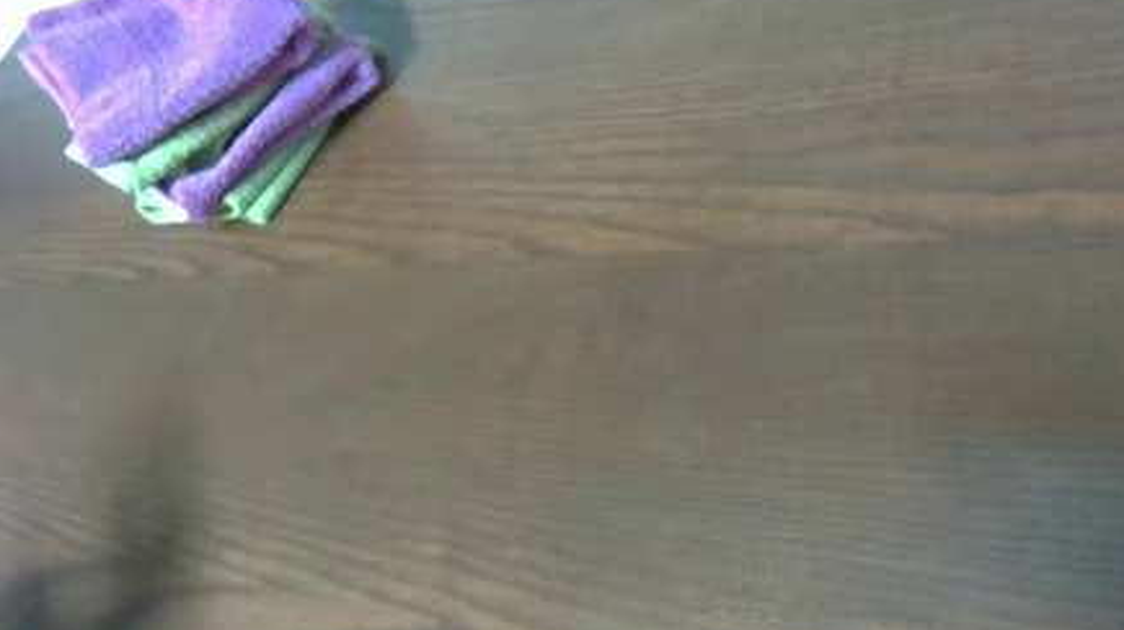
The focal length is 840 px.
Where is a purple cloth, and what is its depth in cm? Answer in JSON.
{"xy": [329, 86], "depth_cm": 50.9}
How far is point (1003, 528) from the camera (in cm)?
26.9
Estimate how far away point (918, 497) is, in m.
0.28
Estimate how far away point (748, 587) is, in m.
0.29
